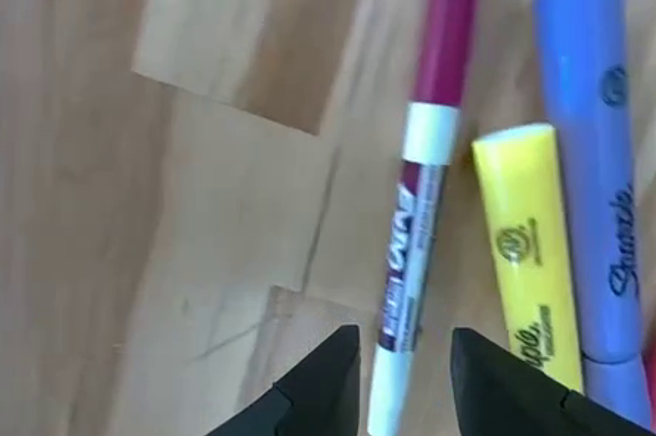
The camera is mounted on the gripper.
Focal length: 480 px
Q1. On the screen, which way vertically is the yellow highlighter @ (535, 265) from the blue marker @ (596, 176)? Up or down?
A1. Down

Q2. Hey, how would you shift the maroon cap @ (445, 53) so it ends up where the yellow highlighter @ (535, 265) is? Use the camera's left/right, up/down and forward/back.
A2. Right: 2.2 centimeters, down: 4.7 centimeters and forward: 0.8 centimeters

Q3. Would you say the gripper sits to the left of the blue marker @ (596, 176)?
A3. Yes

